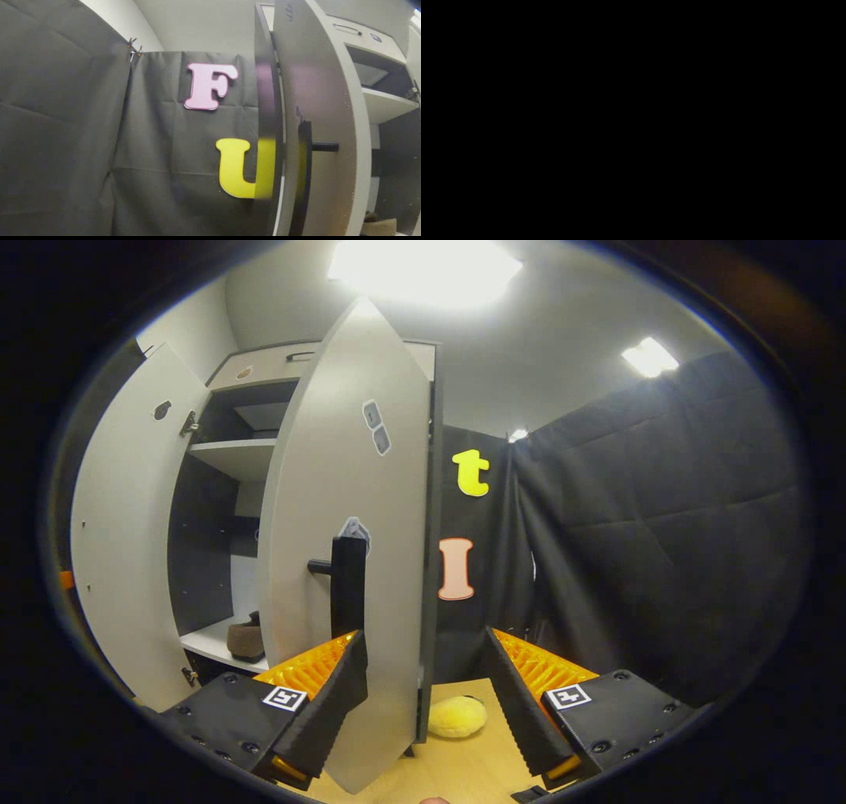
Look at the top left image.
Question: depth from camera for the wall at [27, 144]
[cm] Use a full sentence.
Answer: Looking through the camera, the wall at [27, 144] is about 46.2cm away.

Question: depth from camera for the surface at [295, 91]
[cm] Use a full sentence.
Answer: Looking through the camera, the surface at [295, 91] is about 34.4cm away.

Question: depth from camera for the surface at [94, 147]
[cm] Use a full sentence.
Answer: Looking through the camera, the surface at [94, 147] is about 80.2cm away.

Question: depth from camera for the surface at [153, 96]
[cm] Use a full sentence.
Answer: Looking through the camera, the surface at [153, 96] is about 112.9cm away.

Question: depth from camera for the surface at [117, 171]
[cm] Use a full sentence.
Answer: Looking through the camera, the surface at [117, 171] is about 91.7cm away.

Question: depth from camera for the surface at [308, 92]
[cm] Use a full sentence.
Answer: Looking through the camera, the surface at [308, 92] is about 27.4cm away.

